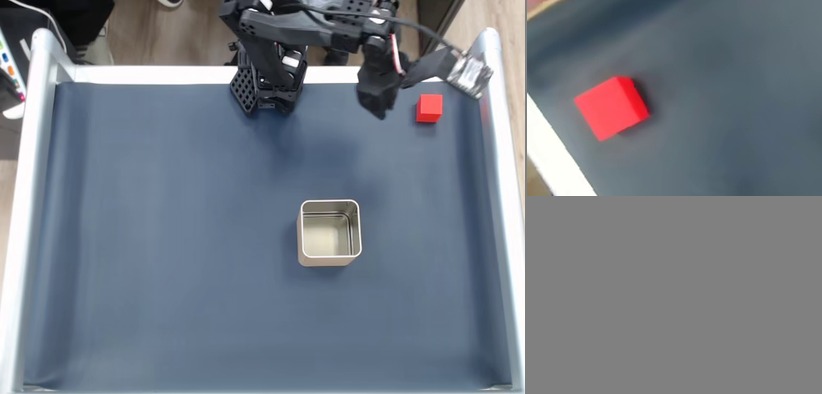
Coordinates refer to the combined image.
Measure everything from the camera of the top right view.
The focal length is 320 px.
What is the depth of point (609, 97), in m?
0.190
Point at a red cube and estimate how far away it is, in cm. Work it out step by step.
Location: (611, 108)
Endpoints: (587, 119), (639, 93)
Size in pixels = √((639 - 587)² + (119 - 93)²) = 58 px
Physical size ≈ 3.5 cm
Depth = focal length × physical size / size in pixels = 320 × 3.5 / 58 = 19.3 cm
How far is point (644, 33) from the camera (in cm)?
20.0
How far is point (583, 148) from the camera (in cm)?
21.3
